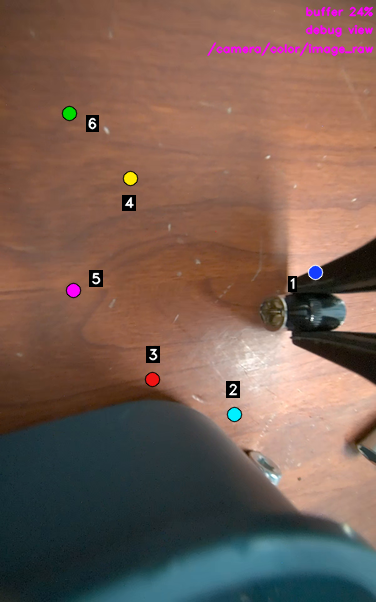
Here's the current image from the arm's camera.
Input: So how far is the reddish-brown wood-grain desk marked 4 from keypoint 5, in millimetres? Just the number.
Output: 46
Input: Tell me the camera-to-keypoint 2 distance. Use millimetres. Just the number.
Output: 102
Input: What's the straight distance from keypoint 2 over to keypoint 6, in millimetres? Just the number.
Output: 135
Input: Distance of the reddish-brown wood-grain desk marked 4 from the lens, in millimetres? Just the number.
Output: 79
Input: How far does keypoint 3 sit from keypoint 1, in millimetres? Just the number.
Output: 73
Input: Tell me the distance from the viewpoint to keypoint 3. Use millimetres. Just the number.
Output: 89
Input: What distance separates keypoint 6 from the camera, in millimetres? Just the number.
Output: 72
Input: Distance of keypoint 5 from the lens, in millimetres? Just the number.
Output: 77
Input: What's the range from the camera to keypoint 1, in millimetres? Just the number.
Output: 78
